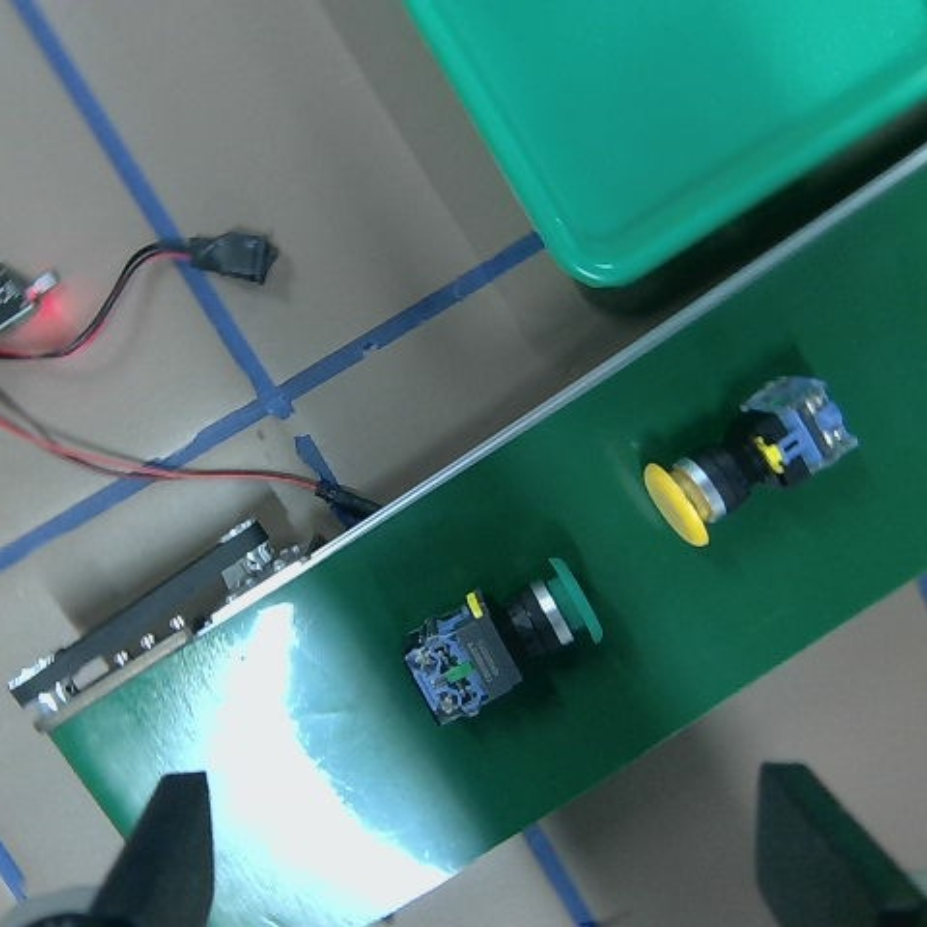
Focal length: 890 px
Vertical end effector aim correction toward the yellow button @ (669, 501) (wrist cam): Up.
end effector advance needed to reach the yellow button @ (669, 501): 20.8 cm.
the yellow button @ (669, 501) sideways distance from gripper: Right by 9.5 cm.
